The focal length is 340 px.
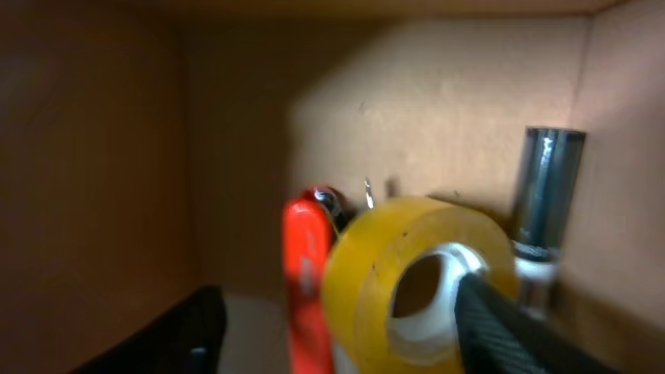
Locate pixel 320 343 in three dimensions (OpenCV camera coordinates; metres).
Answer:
(-0.003, 0.057, 0.121)

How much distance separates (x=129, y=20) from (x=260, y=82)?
44 millimetres

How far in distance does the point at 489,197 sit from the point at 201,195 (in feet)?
0.364

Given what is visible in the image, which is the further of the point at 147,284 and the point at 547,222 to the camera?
the point at 147,284

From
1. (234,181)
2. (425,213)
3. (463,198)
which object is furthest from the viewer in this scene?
(234,181)

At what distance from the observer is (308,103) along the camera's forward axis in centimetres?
12.0

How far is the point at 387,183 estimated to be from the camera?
4.74 inches

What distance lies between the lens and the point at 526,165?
0.104m

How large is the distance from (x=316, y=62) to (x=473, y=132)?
0.057 meters

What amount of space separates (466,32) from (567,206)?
0.062m

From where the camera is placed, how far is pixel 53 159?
0.088 m

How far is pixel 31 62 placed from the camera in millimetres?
81

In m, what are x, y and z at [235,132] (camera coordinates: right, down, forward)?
(-0.036, -0.020, 0.130)

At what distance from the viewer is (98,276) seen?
105 mm

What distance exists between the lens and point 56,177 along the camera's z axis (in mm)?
90

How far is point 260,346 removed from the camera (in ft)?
0.503

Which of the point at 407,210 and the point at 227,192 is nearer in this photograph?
the point at 407,210

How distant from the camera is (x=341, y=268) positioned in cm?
10.0

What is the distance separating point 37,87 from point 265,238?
0.280 feet

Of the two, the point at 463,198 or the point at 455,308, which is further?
the point at 463,198

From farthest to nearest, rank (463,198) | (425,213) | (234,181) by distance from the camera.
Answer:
(234,181)
(463,198)
(425,213)

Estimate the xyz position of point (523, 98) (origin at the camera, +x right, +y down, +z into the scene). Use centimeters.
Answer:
(5.9, -2.7, 10.2)

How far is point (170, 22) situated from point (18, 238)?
8.4cm
